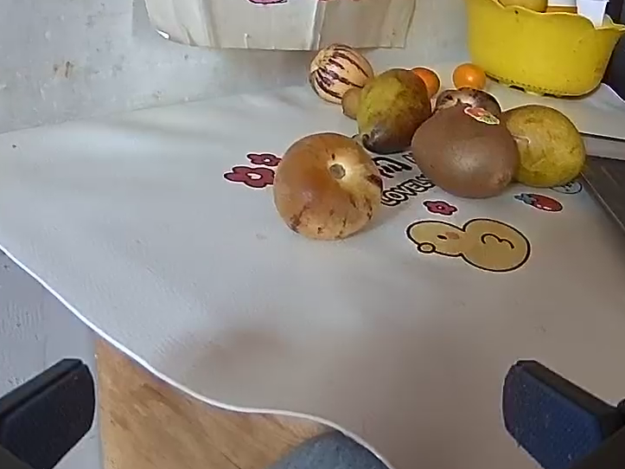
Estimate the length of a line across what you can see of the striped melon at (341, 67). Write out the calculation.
Real size ~ 4.9 cm
Opposite edges: (312, 87), (362, 55)
Apparent size = sqrt((362 - 312)**2 + (87 - 55)**2) = 59 px
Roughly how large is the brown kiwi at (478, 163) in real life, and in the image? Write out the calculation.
Real size ~ 6.0 cm
Opposite edges: (432, 117), (504, 189)
Apparent size = sqrt((504 - 432)**2 + (189 - 117)**2) = 102 px
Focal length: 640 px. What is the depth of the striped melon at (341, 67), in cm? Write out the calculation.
Distance = focal length * real size / apparent size = 640 * 4.9 / 59 = 53.2 cm
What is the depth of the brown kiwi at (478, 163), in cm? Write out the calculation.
Distance = focal length * real size / apparent size = 640 * 6.0 / 102 = 37.6 cm
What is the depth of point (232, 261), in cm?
27.2
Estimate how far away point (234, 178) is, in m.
0.354
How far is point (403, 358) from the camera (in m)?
0.223
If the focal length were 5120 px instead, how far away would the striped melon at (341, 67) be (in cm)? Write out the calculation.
Distance = focal length * real size / apparent size = 5120 * 4.9 / 59 = 425.2 cm
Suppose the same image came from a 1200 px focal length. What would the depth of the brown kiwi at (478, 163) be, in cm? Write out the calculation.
Distance = focal length * real size / apparent size = 1200 * 6.0 / 102 = 70.6 cm
